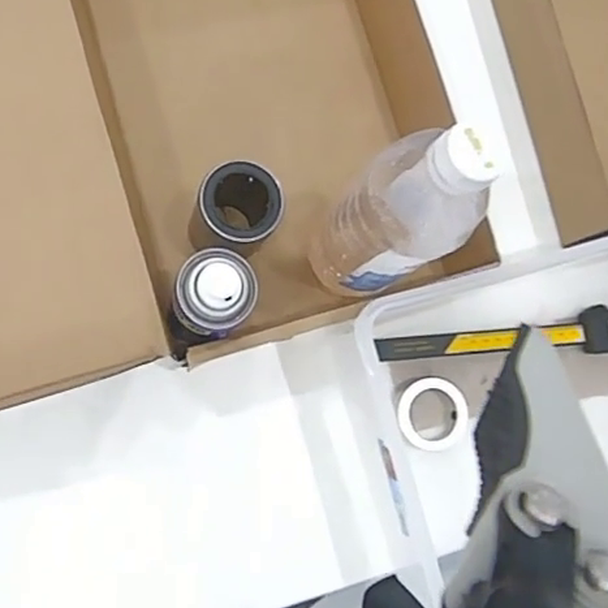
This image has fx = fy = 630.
### Range to the metal cylinder seen at <238, 203>?
[A] 8 inches
[B] 33 inches
[C] 68 inches
[D] 16 inches
[D]

### The small can seen at <215, 289> from the metal cylinder seen at <238, 203>, distance?
[A] 1 inch
[B] 6 inches
[C] 2 inches
[D] 4 inches
[D]

### 1 inch of clearance, enough for the small can seen at <215, 289>?
[A] No
[B] Yes
[A]

